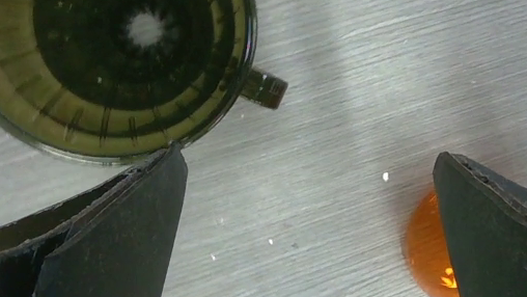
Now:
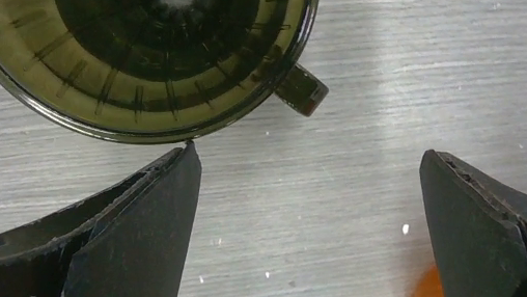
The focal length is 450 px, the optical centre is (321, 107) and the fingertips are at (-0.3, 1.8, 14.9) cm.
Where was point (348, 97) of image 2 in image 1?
[307, 68]
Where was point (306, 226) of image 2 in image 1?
[296, 191]
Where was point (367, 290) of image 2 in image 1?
[364, 238]
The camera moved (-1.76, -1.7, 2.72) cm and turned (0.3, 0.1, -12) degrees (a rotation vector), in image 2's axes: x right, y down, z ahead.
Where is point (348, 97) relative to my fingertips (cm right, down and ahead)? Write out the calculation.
Same point in image 1: (307, 68)
Lens distortion: small
With the camera's turn undone = (307, 68) rotated by (-0.3, -0.1, 12) degrees = (314, 68)
Shift in x = 314 - 348 = -34 px
Pixels from centre = 314 - 321 = -7 px
Depth = (focal length · move right - pixels from centre · move ahead) / shift = (450 · (-1.76) - (-7) · 2.72) / (-34) = (-792 - (-19.04)) / (-34) = -772.96 / (-34) = 22.7 cm
Right of the camera = (x - centre x) · depth / focal length = (348 - 321) · 22.7 / 450 = 1.4 cm
Down from the camera = (y - centre y) · depth / focal length = (97 - 107) · 22.7 / 450 = -0.5 cm
From the fingertips = (right, down, depth) - fingertips = (1.4, -0.5, 22.7) - (-0.3, 1.8, 14.9) = (1.7, -2.3, 7.8) cm
Between the fingers? no
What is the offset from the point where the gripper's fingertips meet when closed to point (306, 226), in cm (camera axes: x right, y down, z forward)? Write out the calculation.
Same point in image 1: (296, 191)
Lens distortion: small
With the camera's turn undone = (296, 191) rotated by (-0.3, -0.1, 12) degrees = (278, 186)
Shift in y = 186 - 226 = -40 px
Pixels from centre = 186 - 107 = 79 px
Depth = (focal length · move down - pixels from centre · move ahead) / shift = (450 · (-1.7) - 79 · 2.72) / (-40) = (-765 - 214.88) / (-40) = -979.88 / (-40) = 24.5 cm
Right of the camera = (x - centre x) · depth / focal length = (306 - 321) · 24.5 / 450 = -0.8 cm
Down from the camera = (y - centre y) · depth / focal length = (226 - 107) · 24.5 / 450 = 6.5 cm
From the fingertips = (right, down, depth) - fingertips = (-0.8, 6.5, 24.5) - (-0.3, 1.8, 14.9) = (-0.5, 4.7, 9.6) cm
Between the fingers? no
